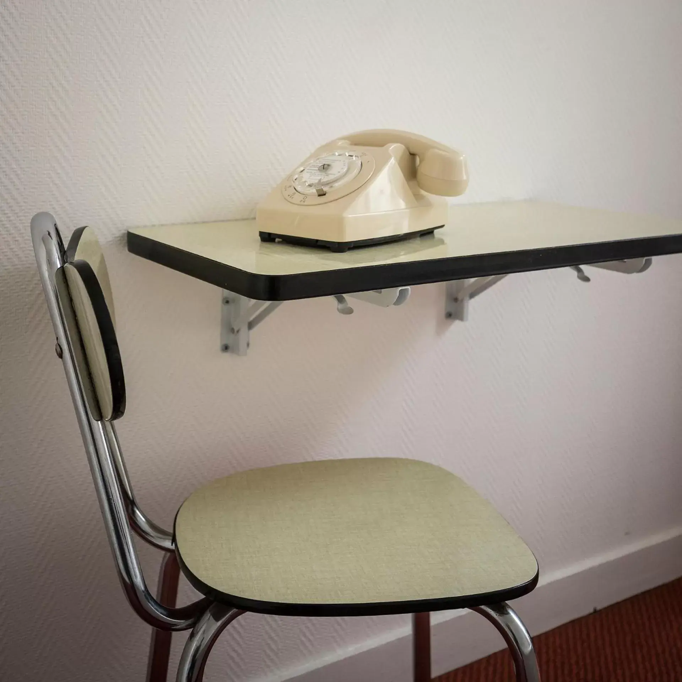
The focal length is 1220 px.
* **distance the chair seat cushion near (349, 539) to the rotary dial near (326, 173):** 1.3 ft
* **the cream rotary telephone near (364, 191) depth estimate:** 4.3 ft
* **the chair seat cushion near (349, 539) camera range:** 4.2 ft
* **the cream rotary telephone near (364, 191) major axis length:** 0.8 ft
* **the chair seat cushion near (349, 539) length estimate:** 1.2 ft
